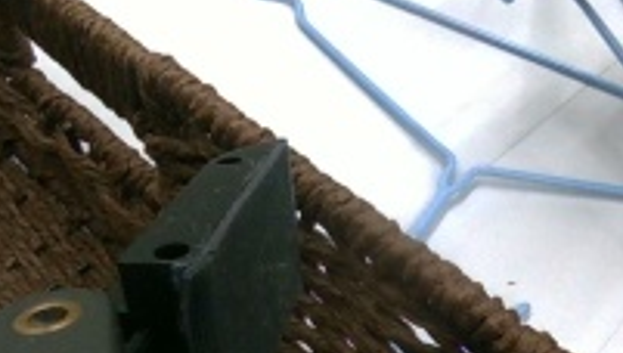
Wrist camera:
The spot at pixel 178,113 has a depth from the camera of 17.8 cm.
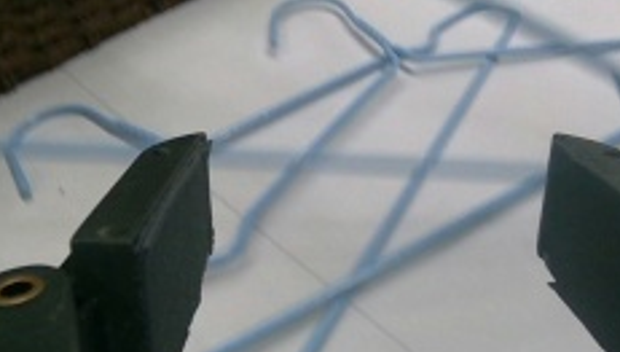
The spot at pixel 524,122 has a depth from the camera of 28.8 cm.
